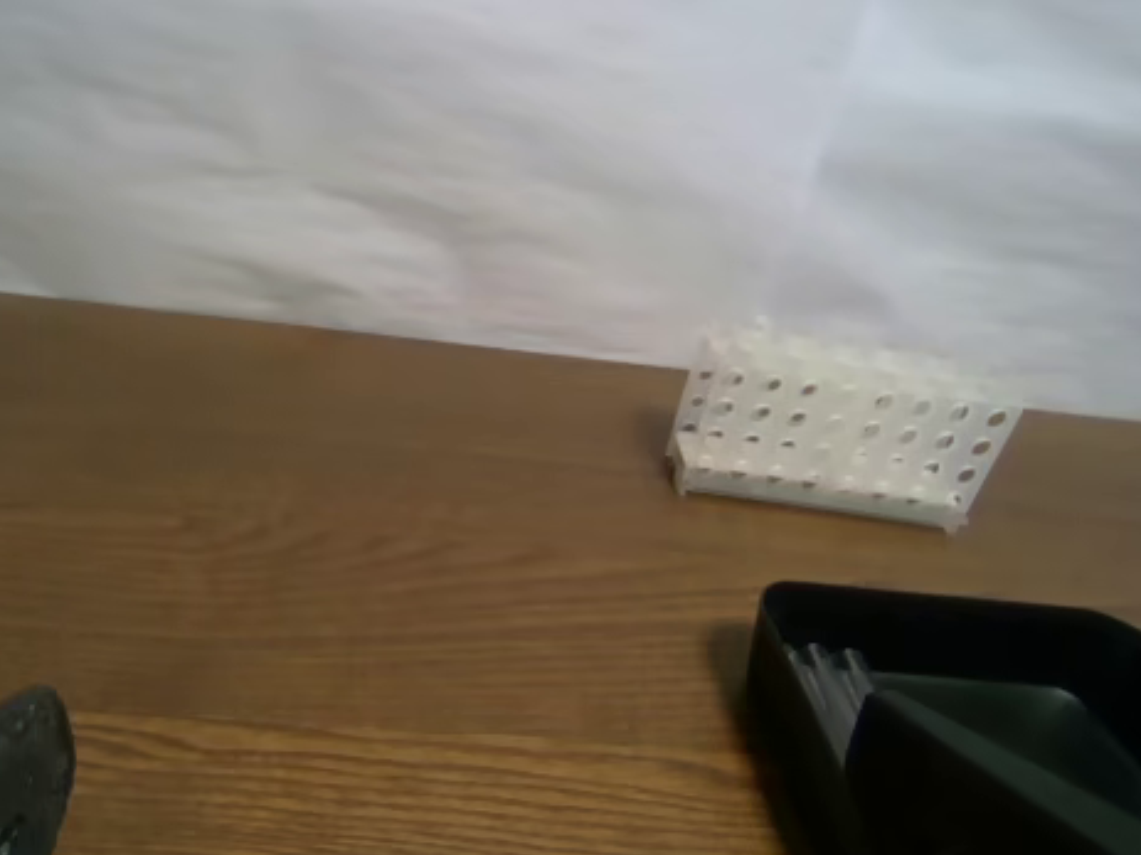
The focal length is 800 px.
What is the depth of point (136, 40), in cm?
52.3
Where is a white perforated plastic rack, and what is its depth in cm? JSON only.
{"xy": [819, 427], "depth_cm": 46.5}
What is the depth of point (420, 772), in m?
0.293
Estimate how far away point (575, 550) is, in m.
0.422
